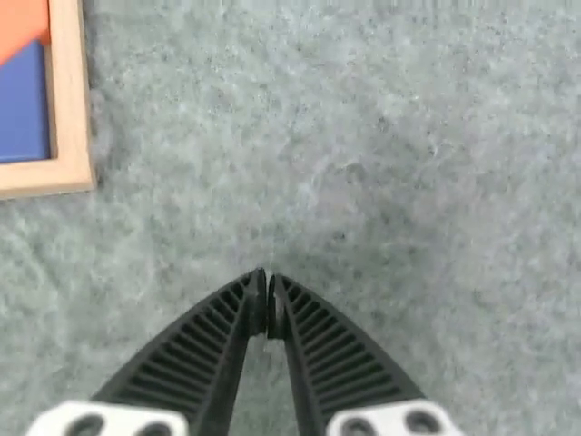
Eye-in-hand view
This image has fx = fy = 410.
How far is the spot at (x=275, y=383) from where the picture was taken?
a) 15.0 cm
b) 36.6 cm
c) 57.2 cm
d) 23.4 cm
a)
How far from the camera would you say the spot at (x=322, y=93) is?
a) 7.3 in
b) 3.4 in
a)
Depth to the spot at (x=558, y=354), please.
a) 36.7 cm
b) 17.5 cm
b)
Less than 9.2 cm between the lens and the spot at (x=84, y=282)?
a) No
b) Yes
a)
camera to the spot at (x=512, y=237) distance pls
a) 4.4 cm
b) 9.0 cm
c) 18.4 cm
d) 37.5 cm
c)
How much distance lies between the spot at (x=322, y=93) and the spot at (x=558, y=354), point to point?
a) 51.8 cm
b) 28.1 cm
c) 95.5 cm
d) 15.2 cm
d)
